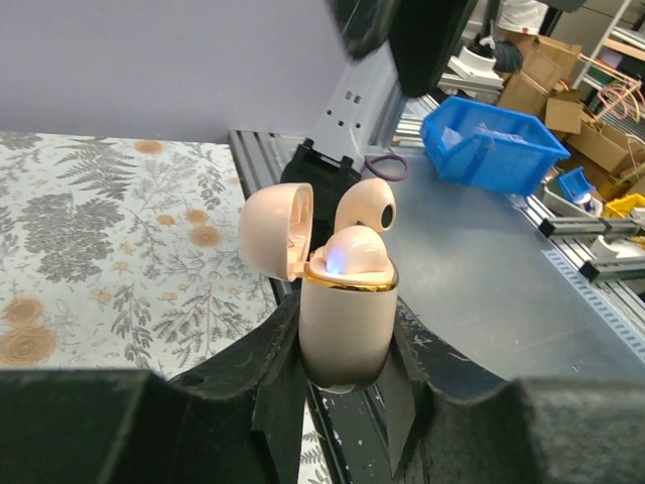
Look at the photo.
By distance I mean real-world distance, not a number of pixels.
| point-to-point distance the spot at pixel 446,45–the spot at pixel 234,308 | 38.5 cm |
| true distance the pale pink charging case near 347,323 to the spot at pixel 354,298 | 0.5 cm |
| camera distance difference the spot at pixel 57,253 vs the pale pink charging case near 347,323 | 39.5 cm |
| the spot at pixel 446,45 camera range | 15.4 cm |
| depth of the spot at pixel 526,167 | 80.5 cm |
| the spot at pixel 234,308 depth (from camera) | 48.2 cm |
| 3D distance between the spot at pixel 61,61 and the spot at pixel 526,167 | 78.2 cm |
